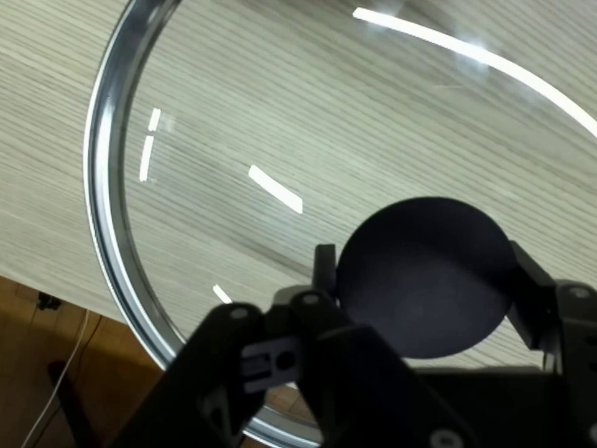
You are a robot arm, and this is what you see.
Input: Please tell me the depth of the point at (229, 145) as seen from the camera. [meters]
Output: 0.295 m
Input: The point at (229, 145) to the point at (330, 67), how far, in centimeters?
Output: 8.1 cm
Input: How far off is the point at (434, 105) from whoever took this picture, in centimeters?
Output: 27.5 cm
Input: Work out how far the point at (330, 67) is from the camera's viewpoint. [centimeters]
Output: 27.1 cm
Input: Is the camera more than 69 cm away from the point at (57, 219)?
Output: No
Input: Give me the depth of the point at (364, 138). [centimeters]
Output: 28.7 cm
